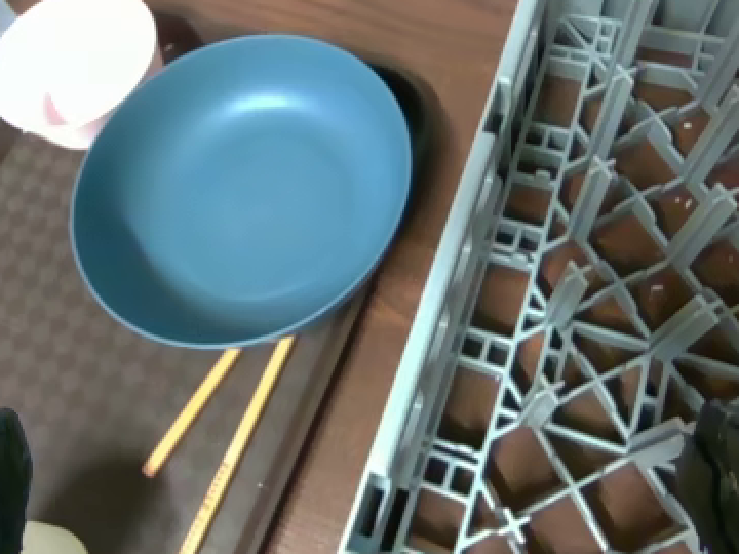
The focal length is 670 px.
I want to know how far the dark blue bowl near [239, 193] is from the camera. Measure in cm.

Roughly 42.7 centimetres from the viewpoint.

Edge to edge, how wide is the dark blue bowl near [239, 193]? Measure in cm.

I'd estimate 20.4 centimetres.

